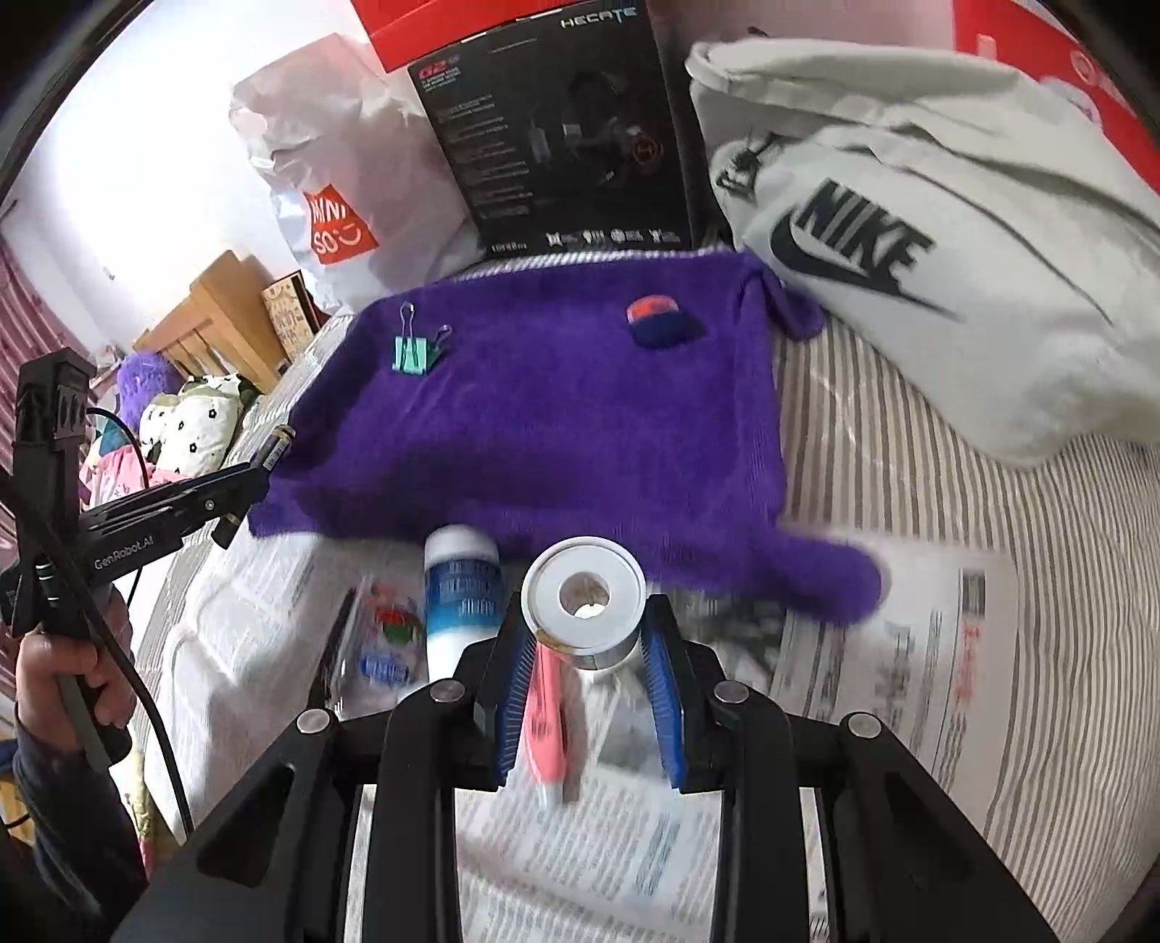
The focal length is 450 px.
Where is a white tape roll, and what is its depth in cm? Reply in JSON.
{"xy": [581, 597], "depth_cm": 11.4}
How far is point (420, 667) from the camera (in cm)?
19.5
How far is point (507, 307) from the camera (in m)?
0.33
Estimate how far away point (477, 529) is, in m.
0.20
